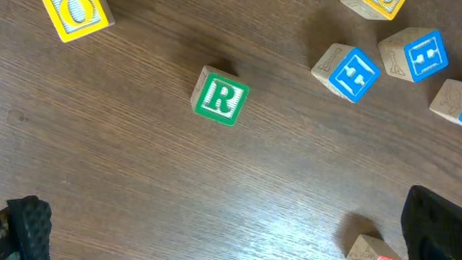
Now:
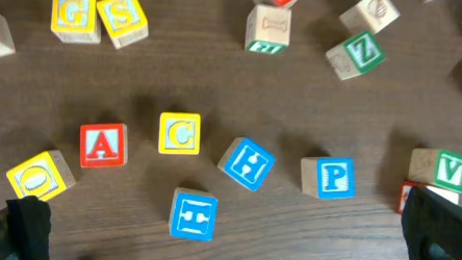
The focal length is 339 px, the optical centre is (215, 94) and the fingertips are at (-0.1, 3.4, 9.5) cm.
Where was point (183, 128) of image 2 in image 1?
out of view
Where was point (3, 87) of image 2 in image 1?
out of view
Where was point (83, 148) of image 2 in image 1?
out of view
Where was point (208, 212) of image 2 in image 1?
[368, 78]
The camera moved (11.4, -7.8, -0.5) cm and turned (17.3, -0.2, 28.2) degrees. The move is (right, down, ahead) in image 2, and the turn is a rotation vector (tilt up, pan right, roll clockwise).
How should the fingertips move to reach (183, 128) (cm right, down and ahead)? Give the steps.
Match in image 1: out of view, so can't triangulate
Estimated depth ≈ 25.2 cm
Right of the camera = (x - centre x) · depth / focal length = (183 - 215) · 25.2 / 339 = -2.4 cm
Down from the camera = (y - centre y) · depth / focal length = (128 - 94) · 25.2 / 339 = 2.5 cm
From the fingertips = (right, down, depth) - fingertips = (-2.4, 2.5, 25.2) - (-0.1, 3.4, 9.5) = (-2.3, -0.9, 15.7) cm
Between the fingers? no
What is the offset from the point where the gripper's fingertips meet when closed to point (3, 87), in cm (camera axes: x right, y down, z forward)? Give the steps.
Match in image 1: out of view, so can't triangulate
Estimated depth ≈ 26.4 cm
Right of the camera ≈ -16.7 cm
Down from the camera ≈ -0.5 cm
From the fingertips = (right, down, depth) - fingertips = (-16.7, -0.5, 26.4) - (-0.1, 3.4, 9.5) = (-16.6, -3.9, 16.9) cm
Between the fingers? no
